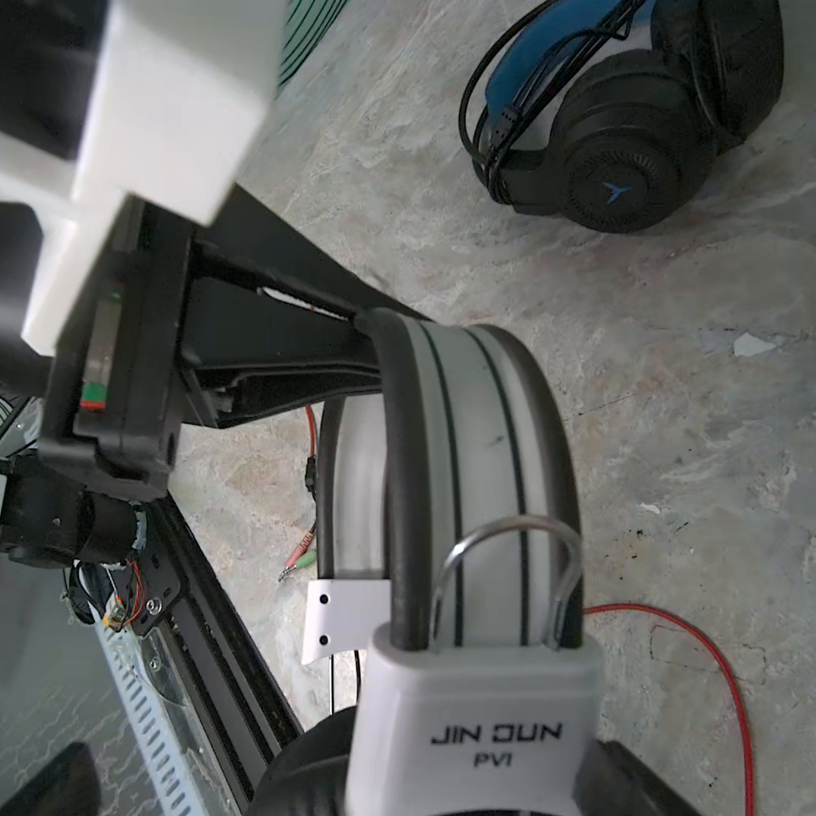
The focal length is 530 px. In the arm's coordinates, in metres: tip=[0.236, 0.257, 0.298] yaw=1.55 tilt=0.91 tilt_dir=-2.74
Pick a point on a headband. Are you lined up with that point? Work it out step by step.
Headband: pixel (461, 428)
Going straight down, the gripper lands at: (343, 768)
Gap right in the image ≈ 0.028 m
Gap up in the image ≈ 0.055 m
Image right, in the arm's axes = (cos(yaw), sin(yaw)) = (cos(1.55), sin(1.55)) = (0.021, 1.000)
Image up, in the arm's axes = (-sin(yaw), cos(yaw)) = (-1.000, 0.021)
Move = gap right × image right + gap up × image up = 0.028 × (0.021, 1.000) + 0.055 × (-1.000, 0.021) = (-0.054, 0.029) m
New position = tip + move = (0.236, 0.257) + (-0.054, 0.029) = (0.182, 0.286) m
Distance to move = √((-0.054)² + 0.029²) = 0.061 m
Lined up (within 0.02 m)? 0.061 ≥ 0.02, so no
